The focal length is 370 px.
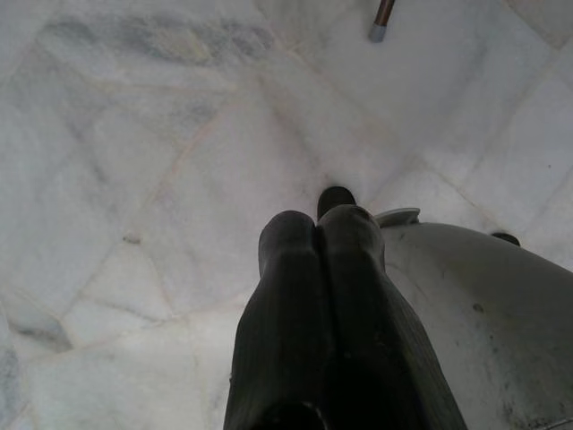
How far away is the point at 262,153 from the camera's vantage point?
0.615 m

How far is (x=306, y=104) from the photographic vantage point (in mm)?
607

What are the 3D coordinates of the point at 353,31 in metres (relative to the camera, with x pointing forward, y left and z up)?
(0.596, -0.107, 0.302)

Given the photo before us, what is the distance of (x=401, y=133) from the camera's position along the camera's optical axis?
608 mm

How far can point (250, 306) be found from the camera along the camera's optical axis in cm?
7.1

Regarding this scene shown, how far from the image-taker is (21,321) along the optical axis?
65.0 centimetres

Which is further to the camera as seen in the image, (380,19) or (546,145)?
(546,145)

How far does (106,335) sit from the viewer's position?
25.59 inches

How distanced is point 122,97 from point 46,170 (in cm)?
18.7

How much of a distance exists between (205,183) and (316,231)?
55.6 cm

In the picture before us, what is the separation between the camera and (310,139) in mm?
611

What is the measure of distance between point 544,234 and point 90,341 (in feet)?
2.711

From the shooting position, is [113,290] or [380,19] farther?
[113,290]

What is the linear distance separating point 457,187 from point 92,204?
2.077 ft

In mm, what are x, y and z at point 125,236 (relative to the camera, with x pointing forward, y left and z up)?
(634, 286, -40)

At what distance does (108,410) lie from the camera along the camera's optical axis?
0.663 meters

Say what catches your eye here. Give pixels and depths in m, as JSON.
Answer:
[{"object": "pale marble floor", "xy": [134, 179], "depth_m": 0.625}]
